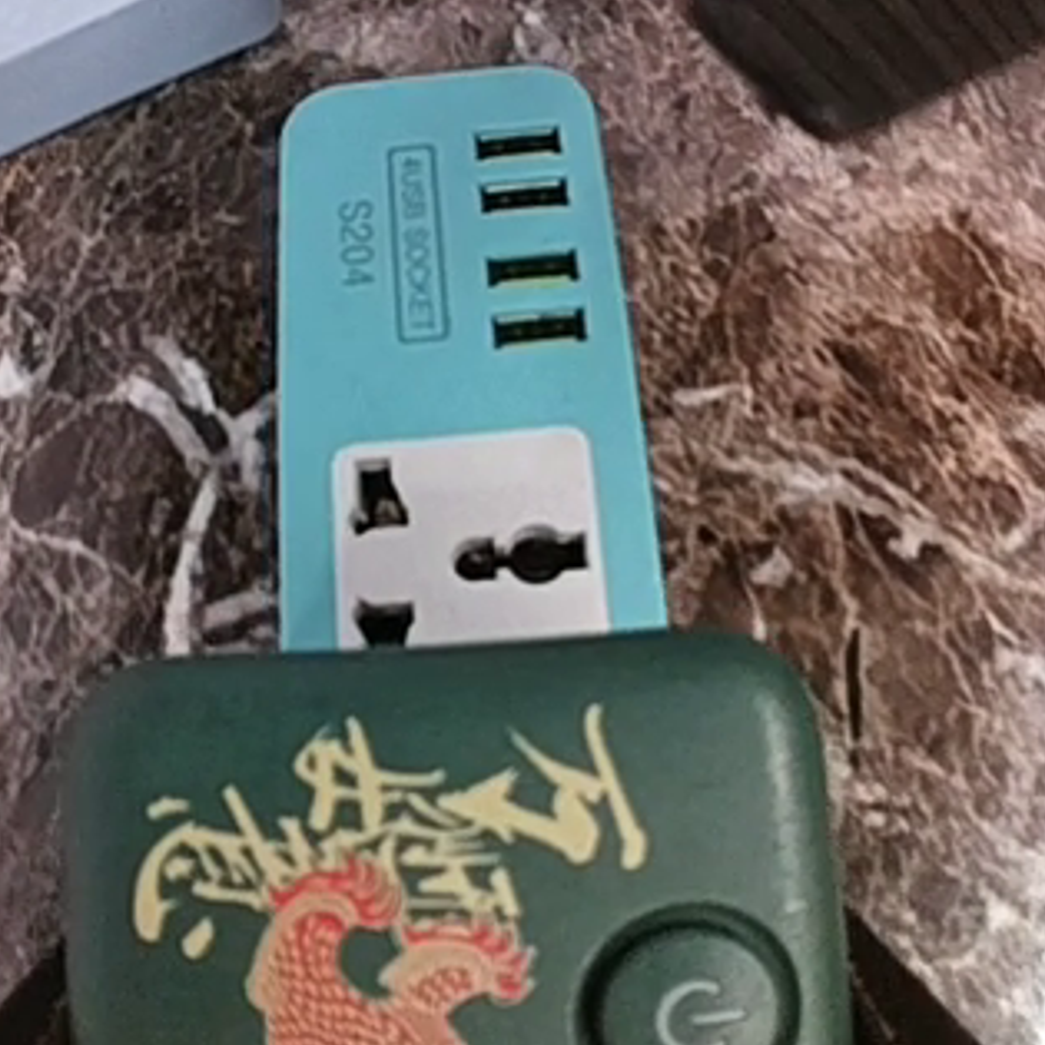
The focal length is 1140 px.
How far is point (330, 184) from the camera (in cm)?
16.7
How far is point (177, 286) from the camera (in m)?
0.199
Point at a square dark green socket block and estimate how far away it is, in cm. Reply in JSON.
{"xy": [486, 900], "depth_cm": 7.0}
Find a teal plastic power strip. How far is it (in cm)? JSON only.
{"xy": [462, 416], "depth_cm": 15.1}
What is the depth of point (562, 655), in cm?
7.9
